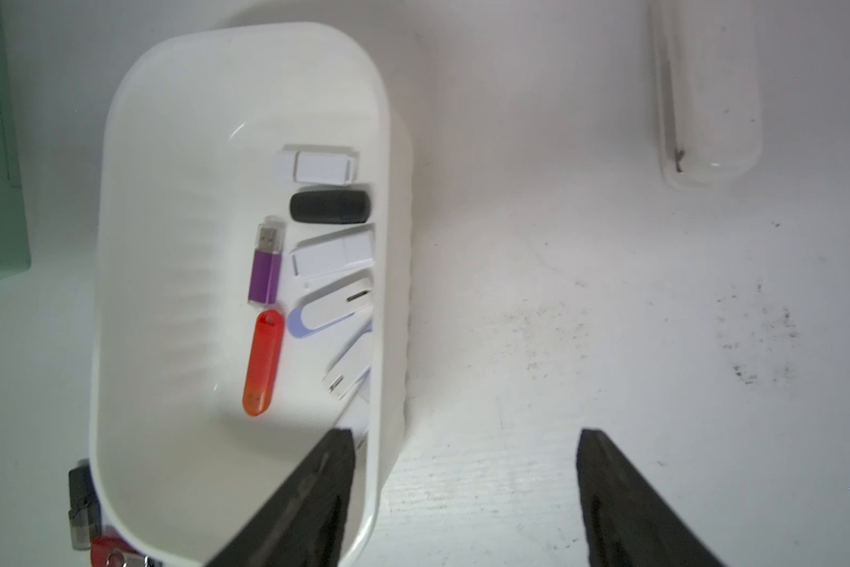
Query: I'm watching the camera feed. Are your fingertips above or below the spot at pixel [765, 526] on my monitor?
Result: above
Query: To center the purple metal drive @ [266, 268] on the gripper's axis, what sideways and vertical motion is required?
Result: left 12.2 centimeters, down 3.0 centimeters
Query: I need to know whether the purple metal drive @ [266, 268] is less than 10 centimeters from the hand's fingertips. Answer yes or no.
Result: no
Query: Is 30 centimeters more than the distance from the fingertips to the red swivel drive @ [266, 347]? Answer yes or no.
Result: yes
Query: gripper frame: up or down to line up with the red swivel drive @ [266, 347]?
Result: down
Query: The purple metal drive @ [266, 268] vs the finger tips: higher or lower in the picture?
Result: higher
